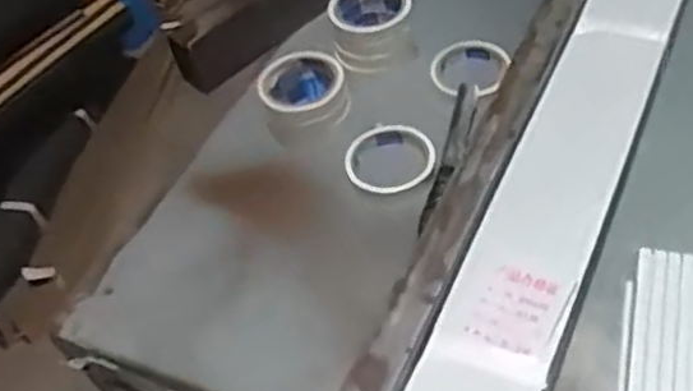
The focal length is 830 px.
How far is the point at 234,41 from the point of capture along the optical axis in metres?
0.918

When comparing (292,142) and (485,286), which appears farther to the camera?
(292,142)

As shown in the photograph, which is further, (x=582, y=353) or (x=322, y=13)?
(x=322, y=13)

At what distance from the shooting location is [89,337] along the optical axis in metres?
0.791

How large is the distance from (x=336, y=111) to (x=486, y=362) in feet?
1.145

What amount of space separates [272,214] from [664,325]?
386mm

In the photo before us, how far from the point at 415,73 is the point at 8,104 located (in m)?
1.233

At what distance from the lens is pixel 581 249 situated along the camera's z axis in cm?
68.5

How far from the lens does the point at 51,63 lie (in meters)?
1.888

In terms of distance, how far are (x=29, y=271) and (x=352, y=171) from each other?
3.622 ft

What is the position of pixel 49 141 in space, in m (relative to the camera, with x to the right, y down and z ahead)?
(-0.654, -0.125, 1.945)

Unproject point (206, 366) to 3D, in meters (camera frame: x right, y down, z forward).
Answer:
(-0.119, 0.148, 0.758)

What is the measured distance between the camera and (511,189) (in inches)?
29.28

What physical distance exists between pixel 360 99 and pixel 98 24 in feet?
3.855

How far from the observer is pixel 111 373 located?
0.820m

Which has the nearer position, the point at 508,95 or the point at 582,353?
the point at 582,353

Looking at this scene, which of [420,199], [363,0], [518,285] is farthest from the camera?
[363,0]

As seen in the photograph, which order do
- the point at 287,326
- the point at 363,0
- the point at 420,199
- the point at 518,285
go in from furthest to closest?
the point at 363,0 > the point at 420,199 > the point at 287,326 > the point at 518,285

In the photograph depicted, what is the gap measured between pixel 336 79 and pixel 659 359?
45.2 centimetres

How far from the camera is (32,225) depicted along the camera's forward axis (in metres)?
1.889

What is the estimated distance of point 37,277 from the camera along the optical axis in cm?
174.9

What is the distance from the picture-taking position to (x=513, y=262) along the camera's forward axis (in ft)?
2.266

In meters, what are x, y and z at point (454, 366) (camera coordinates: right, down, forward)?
(0.087, 0.132, 0.648)
